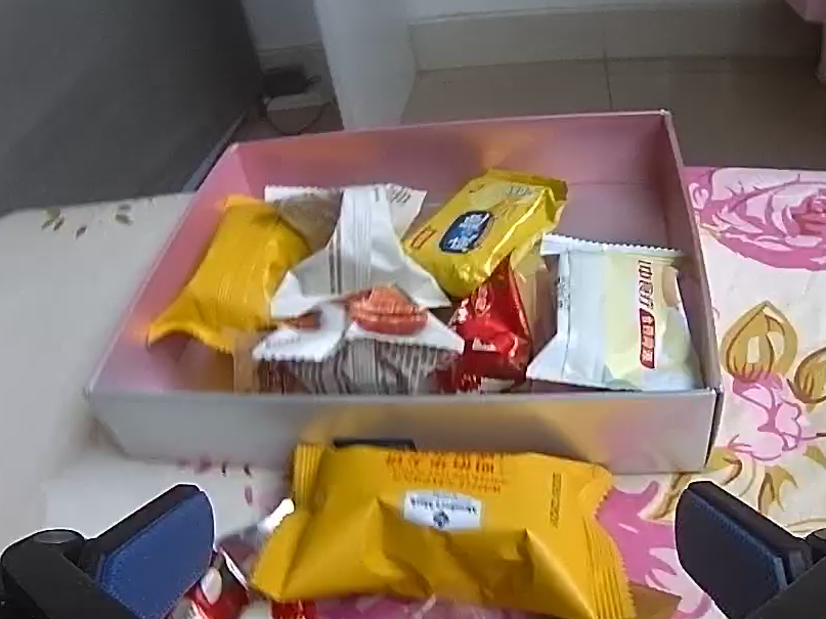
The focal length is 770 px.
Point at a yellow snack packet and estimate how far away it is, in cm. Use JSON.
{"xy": [471, 527], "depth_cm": 22.4}
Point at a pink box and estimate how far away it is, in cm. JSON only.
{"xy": [164, 402], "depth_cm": 28.9}
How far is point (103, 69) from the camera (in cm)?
79.7
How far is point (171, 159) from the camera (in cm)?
96.1
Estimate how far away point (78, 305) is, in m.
0.414
